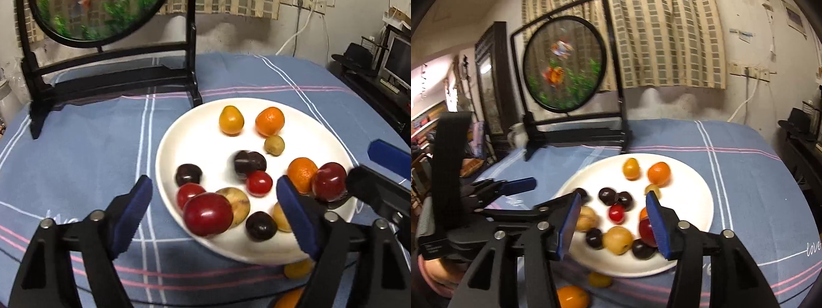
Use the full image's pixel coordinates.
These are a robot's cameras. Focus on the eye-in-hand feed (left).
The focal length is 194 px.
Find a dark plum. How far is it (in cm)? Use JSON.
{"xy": [250, 162], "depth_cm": 22.1}
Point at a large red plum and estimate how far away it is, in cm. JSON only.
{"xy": [208, 218], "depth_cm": 13.4}
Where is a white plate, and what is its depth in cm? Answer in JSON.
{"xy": [176, 143], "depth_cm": 24.6}
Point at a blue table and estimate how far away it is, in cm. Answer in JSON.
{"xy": [87, 146], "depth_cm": 25.0}
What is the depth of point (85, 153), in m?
0.239
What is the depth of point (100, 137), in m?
0.268
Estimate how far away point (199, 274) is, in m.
0.140
